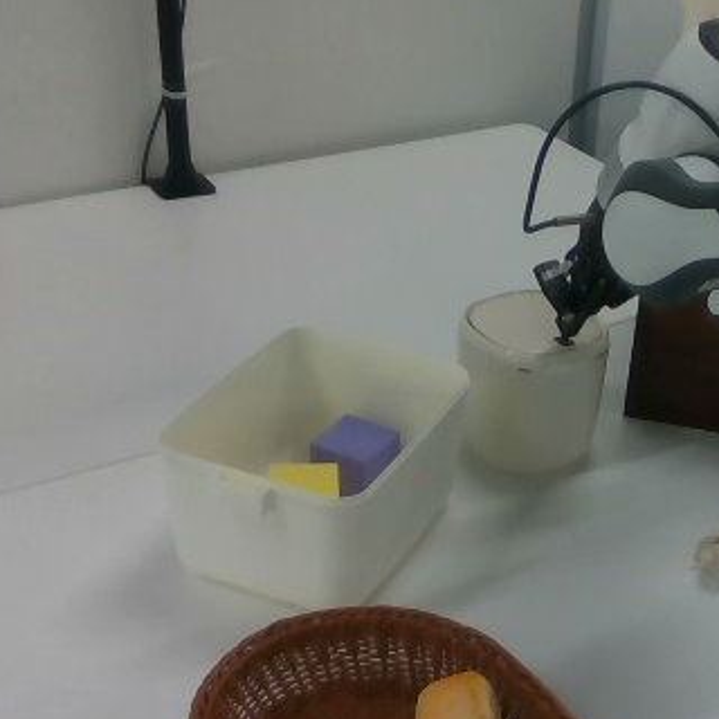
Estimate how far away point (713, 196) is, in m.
0.886
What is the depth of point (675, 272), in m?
0.926
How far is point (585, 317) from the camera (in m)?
1.238
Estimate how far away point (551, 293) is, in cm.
116.9
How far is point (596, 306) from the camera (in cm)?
122.3
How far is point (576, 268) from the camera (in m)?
1.154
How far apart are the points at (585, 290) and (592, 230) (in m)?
0.087
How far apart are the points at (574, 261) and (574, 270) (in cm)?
0.8
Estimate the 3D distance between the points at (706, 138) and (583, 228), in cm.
17.5
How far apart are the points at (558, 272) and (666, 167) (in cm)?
24.1
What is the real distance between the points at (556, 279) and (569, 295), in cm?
4.8
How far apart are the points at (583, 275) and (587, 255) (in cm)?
2.7
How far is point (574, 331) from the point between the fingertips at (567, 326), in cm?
1.1
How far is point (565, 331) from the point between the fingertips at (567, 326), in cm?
1.2
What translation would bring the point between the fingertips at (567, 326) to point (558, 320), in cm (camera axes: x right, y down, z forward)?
-0.8, -0.5, -1.4
